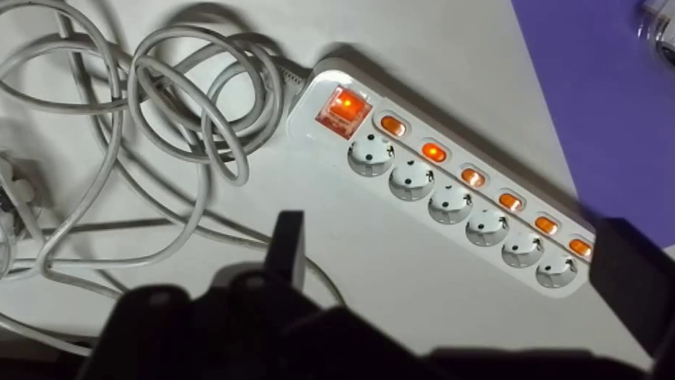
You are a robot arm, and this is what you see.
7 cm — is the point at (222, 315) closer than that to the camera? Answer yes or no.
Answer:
No.
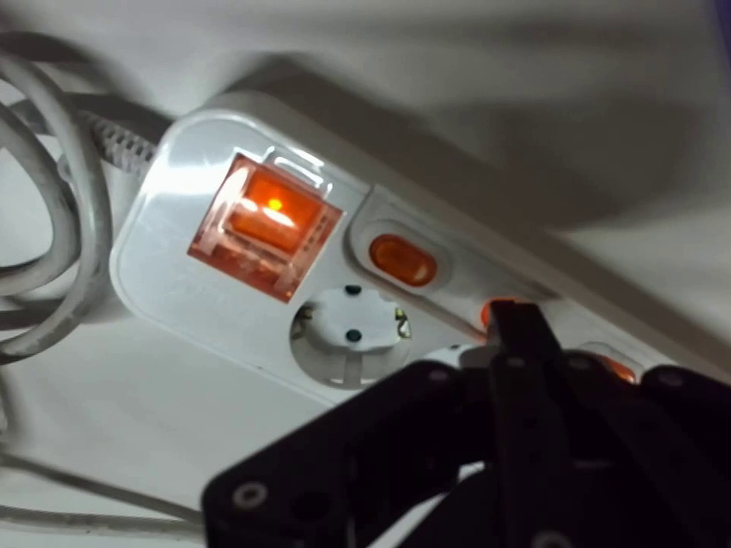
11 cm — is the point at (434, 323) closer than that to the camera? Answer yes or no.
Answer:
No.
